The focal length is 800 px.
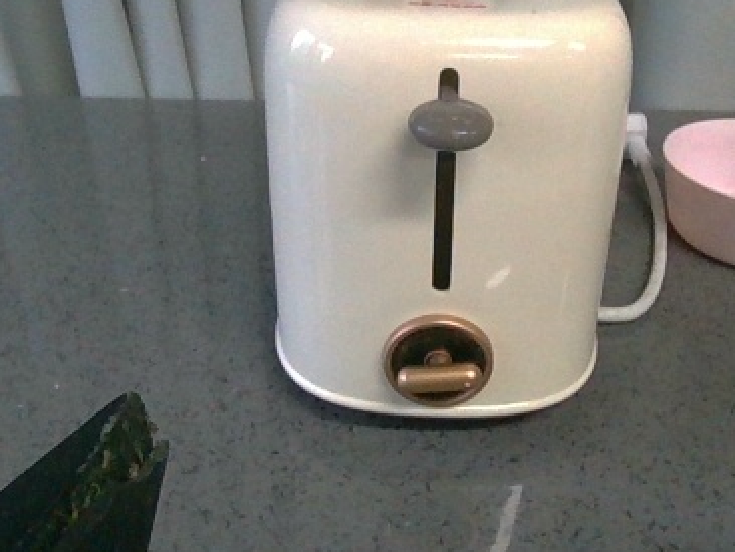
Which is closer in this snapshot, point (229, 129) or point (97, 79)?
point (229, 129)

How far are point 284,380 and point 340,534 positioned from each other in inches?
3.34

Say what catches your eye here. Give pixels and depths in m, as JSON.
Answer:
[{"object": "glossy cream toaster", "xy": [450, 197], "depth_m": 0.250}]

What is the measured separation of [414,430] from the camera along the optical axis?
0.318 meters

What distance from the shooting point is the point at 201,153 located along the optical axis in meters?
0.551

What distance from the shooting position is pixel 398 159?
0.249 m

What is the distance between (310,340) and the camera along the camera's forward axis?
0.297m

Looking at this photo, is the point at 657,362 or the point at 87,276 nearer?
the point at 657,362

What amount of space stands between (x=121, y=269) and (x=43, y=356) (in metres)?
0.073

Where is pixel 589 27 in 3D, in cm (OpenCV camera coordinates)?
(6.9, -7.7, 24.2)

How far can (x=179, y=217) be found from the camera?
0.473 meters

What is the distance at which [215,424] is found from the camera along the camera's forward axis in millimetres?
322

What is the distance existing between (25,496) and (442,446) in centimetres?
24.3

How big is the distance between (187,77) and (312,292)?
0.399 m

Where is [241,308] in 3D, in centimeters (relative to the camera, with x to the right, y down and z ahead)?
(-6.0, 1.5, 39.2)

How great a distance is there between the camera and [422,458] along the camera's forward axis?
0.305m

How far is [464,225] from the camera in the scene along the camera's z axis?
259mm

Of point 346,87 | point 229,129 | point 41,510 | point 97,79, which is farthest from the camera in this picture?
point 97,79
